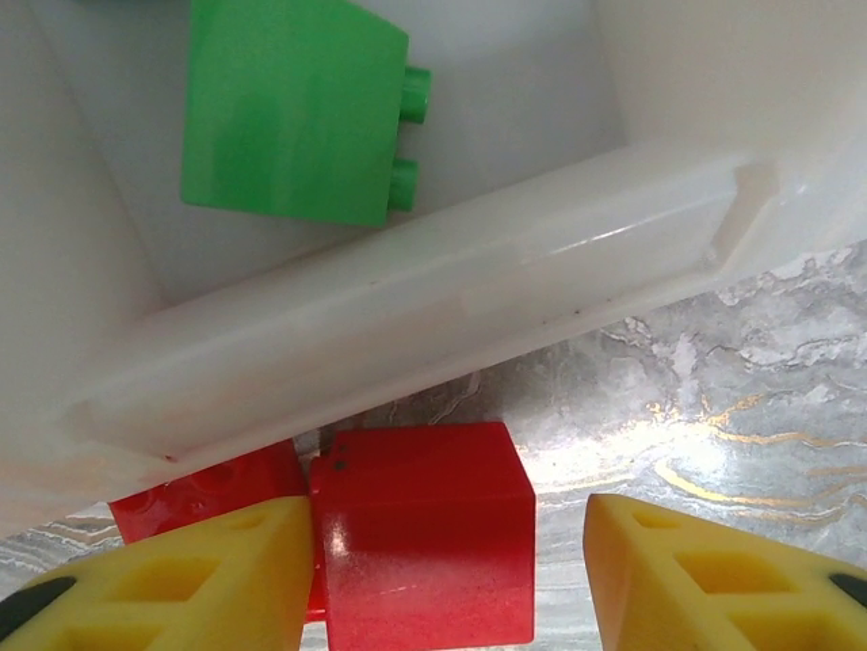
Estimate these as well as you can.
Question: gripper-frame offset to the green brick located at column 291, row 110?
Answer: left 2.3 cm / up 6.7 cm / forward 1.3 cm

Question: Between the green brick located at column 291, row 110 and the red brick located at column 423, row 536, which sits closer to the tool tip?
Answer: the red brick

